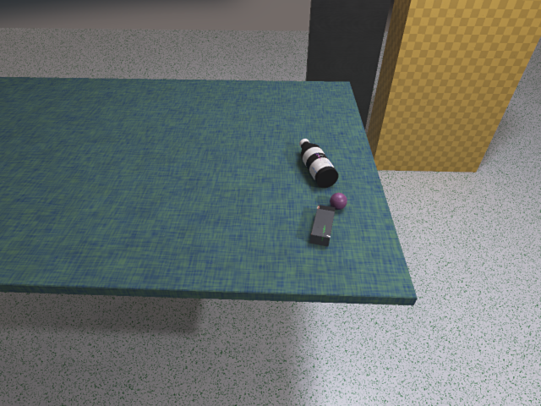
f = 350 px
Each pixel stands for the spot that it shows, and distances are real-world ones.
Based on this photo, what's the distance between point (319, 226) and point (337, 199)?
99 millimeters
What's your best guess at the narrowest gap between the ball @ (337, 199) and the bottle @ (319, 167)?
59 millimeters
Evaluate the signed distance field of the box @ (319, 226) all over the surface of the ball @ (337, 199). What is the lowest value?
13 millimeters
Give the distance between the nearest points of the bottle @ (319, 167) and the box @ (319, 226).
92 millimeters
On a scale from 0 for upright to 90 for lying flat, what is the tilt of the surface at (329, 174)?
1°
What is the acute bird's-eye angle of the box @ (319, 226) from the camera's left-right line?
75°
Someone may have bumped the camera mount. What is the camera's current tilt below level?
42°
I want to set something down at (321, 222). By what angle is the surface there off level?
0°
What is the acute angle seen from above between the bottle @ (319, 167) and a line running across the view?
74°
